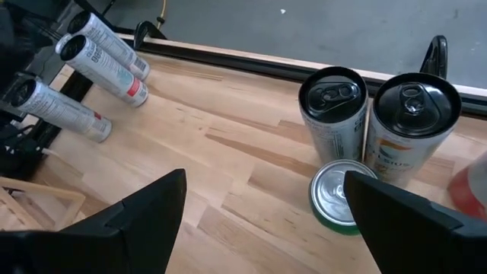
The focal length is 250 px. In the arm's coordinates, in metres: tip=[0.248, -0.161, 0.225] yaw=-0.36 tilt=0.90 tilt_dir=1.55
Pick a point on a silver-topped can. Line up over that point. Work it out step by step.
Silver-topped can: pixel (330, 208)
Going straight down, the gripper lands at: (315, 218)
Error right in the picture ≈ 0.015 m
Error up in the picture ≈ 0.006 m
Picture right, in the arm's axes = (cos(yaw), sin(yaw)) = (cos(-0.36), sin(-0.36)) = (0.936, -0.352)
Picture up, in the arm's axes = (-sin(yaw), cos(yaw)) = (0.352, 0.936)
Move = error right · picture right + error up · picture up = 0.015 · (0.936, -0.352) + 0.006 · (0.352, 0.936) = (0.016, 0.000) m
New position = tip + move = (0.248, -0.161) + (0.016, 0.000) = (0.264, -0.161) m
Length of the move = √(0.016² + 0.000²) = 0.016 m
Already lined up (within 0.02 m)? 0.016 < 0.02, so yes
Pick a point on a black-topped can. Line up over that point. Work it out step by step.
Black-topped can: pixel (333, 88)
Going straight down, the gripper lands at: (315, 218)
Error right in the picture ≈ 0.033 m
Error up in the picture ≈ 0.097 m
Picture right, in the arm's axes = (cos(yaw), sin(yaw)) = (cos(-0.36), sin(-0.36)) = (0.936, -0.352)
Picture up, in the arm's axes = (-sin(yaw), cos(yaw)) = (0.352, 0.936)
Move = error right · picture right + error up · picture up = 0.033 · (0.936, -0.352) + 0.097 · (0.352, 0.936) = (0.065, 0.079) m
New position = tip + move = (0.248, -0.161) + (0.065, 0.079) = (0.313, -0.082) m
Length of the move = √(0.065² + 0.079²) = 0.102 m
Already lined up (within 0.02 m)? 0.102 ≥ 0.02, so no
